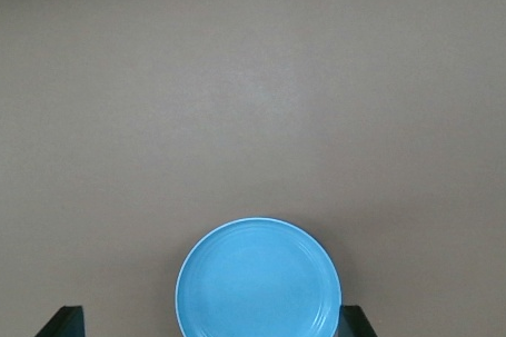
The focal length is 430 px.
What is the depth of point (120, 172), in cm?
54.0
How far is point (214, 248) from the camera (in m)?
0.529
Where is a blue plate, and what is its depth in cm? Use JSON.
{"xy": [257, 291], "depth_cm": 53.0}
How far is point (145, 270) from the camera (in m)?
0.539
